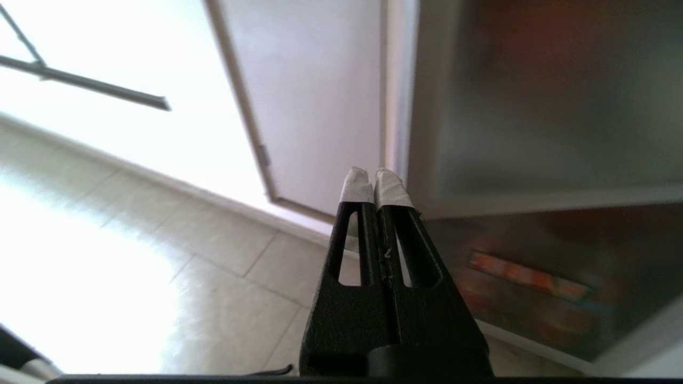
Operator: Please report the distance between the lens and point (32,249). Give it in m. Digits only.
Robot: 1.81
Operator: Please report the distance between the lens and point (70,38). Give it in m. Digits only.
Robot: 1.62
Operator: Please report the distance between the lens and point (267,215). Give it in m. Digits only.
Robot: 1.72
